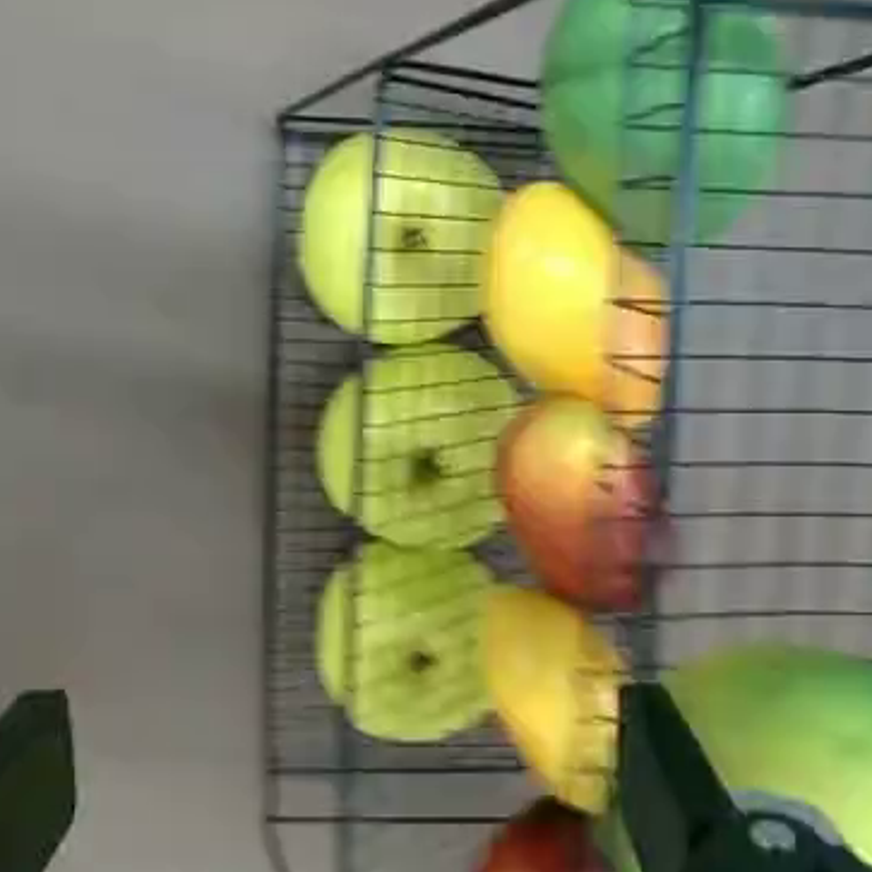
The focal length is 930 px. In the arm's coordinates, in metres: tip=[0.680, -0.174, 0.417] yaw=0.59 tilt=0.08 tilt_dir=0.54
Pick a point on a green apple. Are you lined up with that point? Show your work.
Green apple: pixel (440, 195)
Going straight down, the gripper lands at: (341, 395)
Error right in the picture ≈ 0.048 m
Error up in the picture ≈ 0.100 m
Picture right, in the arm's axes = (cos(yaw), sin(yaw)) = (cos(0.59), sin(0.59)) = (0.831, 0.556)
Picture up, in the arm's axes = (-sin(yaw), cos(yaw)) = (-0.556, 0.831)
Move = error right * picture right + error up * picture up = 0.048 * (0.831, 0.556) + 0.100 * (-0.556, 0.831) = (-0.016, 0.110) m
Target = tip + move = (0.680, -0.174) + (-0.016, 0.110) = (0.664, -0.064) m
Distance to move = sqrt((-0.016)^2 + 0.110^2) = 0.111 m
Lined up (within 0.02 m)? 0.111 >= 0.02, so no
